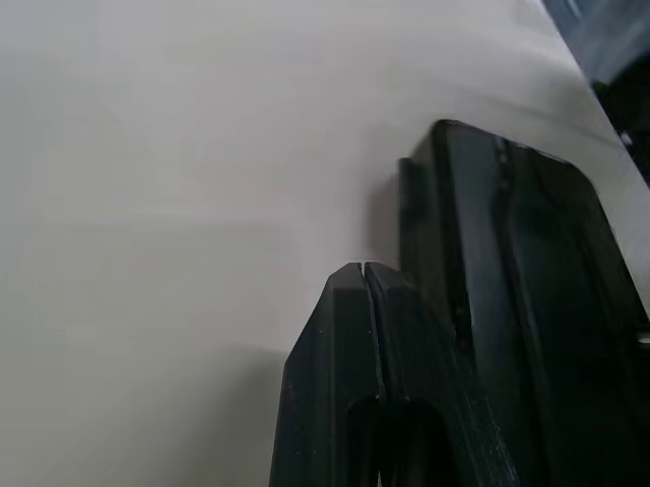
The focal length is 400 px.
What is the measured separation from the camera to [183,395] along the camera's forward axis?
0.291 ft

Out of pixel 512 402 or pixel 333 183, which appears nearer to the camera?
pixel 512 402

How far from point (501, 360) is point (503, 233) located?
0.04 meters

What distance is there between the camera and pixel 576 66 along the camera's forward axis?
31.3cm

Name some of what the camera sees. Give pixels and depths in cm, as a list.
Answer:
- case [528, 294]: 12.3 cm

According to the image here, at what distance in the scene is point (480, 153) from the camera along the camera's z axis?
150 millimetres

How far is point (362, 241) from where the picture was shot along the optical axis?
0.464 feet

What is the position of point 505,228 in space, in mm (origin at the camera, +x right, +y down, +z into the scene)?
(60, -5, 134)

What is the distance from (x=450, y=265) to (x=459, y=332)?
0.02 meters

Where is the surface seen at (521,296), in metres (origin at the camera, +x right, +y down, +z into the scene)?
(0.059, 0.016, 0.121)

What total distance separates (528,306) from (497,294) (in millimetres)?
12

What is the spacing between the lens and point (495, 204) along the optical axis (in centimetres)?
13.9

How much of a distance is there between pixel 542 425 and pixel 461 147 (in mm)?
95

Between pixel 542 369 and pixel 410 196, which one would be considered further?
pixel 410 196

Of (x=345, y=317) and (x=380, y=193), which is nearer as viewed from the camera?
(x=345, y=317)

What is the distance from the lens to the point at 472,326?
0.11 metres

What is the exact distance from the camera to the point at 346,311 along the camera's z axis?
68 mm

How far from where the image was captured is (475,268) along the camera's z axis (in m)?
0.12
